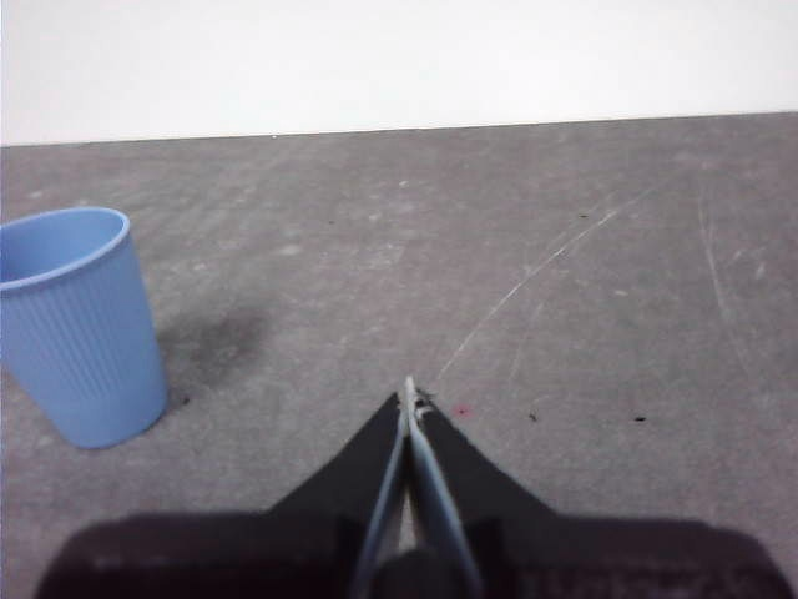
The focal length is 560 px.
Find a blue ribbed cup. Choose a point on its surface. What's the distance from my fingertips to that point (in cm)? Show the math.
Where the fingertips would meet: at (408, 406), depth ≈ 13.4 cm
Blue ribbed cup: at (79, 346), depth ≈ 25.6 cm
Ahead = object depth − fingertip depth = 25.6 − 13.4 = 12.2 cm
Right of the fingertips ≈ -14.9 cm
Down from the fingertips ≈ -0.4 cm
Distance = √(ahead² + right² + down²) = √(12.2² + (-14.9)² + (-0.4)²) = 19.3 cm
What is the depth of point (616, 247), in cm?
42.7
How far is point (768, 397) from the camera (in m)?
0.288
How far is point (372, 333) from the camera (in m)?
0.364
